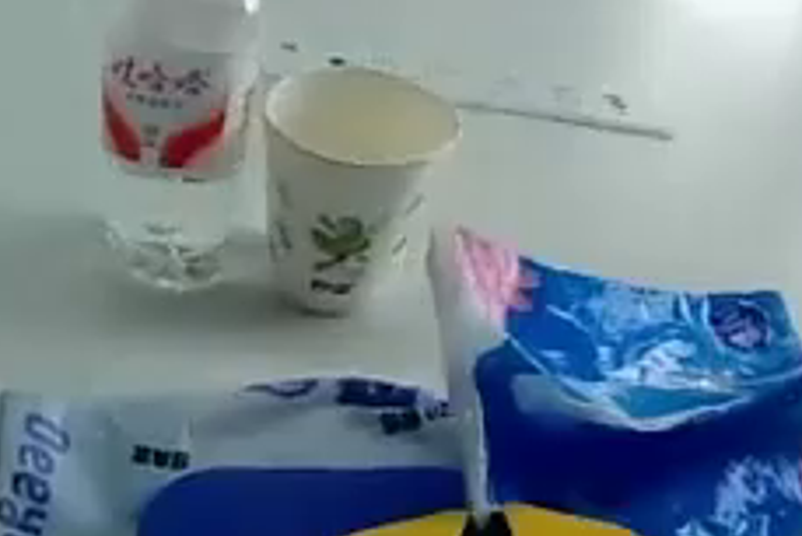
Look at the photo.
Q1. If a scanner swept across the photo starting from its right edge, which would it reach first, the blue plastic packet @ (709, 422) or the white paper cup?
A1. The blue plastic packet

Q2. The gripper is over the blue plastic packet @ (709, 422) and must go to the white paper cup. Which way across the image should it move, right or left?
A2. Left

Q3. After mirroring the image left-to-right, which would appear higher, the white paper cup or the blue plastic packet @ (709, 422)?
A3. The white paper cup

